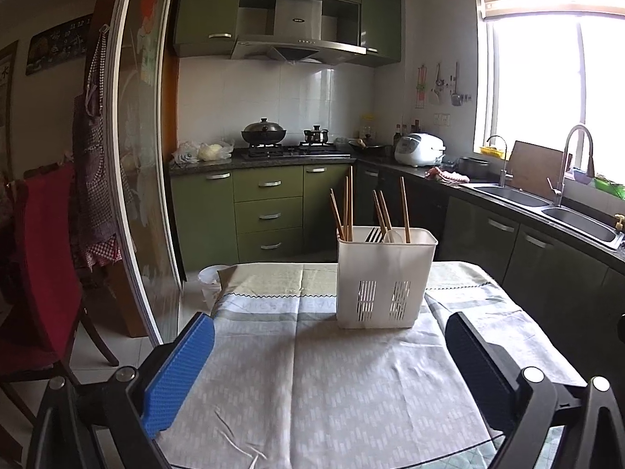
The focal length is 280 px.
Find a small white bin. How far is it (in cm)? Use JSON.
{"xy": [381, 279], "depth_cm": 40.6}
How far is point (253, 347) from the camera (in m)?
0.40
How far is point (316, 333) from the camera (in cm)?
43.4
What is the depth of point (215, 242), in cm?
179.2
